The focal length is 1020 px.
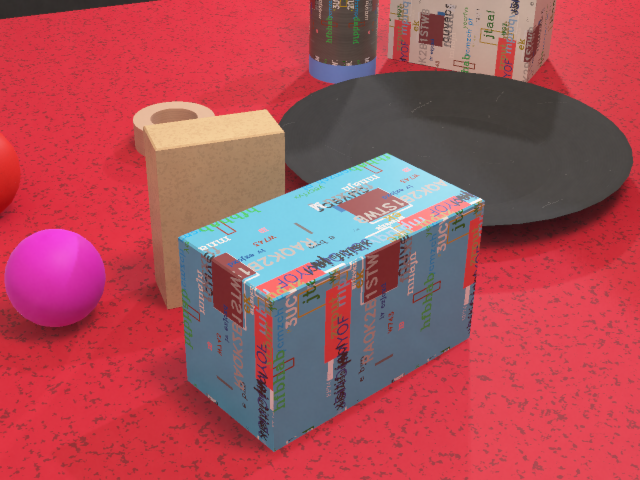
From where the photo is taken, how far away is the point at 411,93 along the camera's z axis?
75.1 centimetres

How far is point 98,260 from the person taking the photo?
508 mm

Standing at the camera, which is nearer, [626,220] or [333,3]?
[626,220]

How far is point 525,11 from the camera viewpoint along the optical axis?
772 millimetres

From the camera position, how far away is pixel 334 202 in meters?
0.47

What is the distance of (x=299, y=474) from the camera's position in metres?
0.43

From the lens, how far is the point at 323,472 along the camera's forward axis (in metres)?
0.43

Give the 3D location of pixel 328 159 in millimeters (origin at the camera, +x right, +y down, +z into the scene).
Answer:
(5, -52, 663)

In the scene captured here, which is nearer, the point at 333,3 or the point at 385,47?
the point at 333,3

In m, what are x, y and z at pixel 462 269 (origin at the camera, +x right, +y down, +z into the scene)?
(0.067, 0.014, 0.484)

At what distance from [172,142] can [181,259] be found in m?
0.07

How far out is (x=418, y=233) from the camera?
44.9 centimetres

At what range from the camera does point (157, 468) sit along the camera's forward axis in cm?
43.3

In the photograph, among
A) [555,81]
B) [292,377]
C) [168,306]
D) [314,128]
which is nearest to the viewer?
[292,377]

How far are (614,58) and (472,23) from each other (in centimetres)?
13.9

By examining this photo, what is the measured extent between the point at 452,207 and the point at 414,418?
0.10 metres

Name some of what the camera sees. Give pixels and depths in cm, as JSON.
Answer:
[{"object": "ball", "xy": [54, 277], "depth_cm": 48.9}, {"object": "plate", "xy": [465, 139], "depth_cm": 70.4}]

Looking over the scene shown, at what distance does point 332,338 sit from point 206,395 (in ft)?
0.24
